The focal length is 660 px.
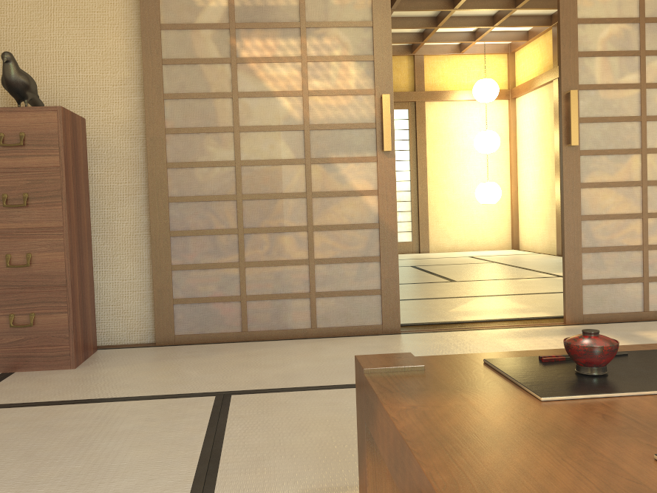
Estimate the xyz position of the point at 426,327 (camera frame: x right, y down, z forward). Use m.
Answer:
(0.56, 0.46, 3.78)

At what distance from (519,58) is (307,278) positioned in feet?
23.7

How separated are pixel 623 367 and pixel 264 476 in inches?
36.0

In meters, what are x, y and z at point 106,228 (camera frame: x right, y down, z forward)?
(-1.20, -0.10, 3.52)

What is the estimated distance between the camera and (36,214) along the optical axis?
9.58 ft

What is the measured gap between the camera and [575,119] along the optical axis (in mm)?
3587

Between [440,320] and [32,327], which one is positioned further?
[440,320]

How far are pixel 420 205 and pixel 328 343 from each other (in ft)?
21.4

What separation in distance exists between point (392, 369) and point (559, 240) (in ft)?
24.7

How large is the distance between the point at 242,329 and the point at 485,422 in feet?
8.48

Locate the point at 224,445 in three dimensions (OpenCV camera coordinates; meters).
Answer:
(-0.31, 0.59, 1.93)

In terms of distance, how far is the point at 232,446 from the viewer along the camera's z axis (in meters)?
1.92

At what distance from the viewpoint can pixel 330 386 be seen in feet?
8.35

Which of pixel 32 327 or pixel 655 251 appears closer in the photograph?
pixel 32 327

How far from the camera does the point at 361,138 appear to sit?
11.6 feet

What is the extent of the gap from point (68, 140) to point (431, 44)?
748 centimetres

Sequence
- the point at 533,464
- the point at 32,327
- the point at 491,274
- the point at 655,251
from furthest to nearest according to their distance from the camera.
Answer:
the point at 491,274 > the point at 655,251 > the point at 32,327 > the point at 533,464

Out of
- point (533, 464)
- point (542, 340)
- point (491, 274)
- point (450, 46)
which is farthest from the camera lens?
point (450, 46)

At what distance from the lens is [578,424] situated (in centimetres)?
101

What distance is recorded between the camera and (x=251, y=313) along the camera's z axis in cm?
352

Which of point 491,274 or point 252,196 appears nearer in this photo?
point 252,196

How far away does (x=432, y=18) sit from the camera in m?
8.12

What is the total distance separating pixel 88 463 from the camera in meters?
1.82
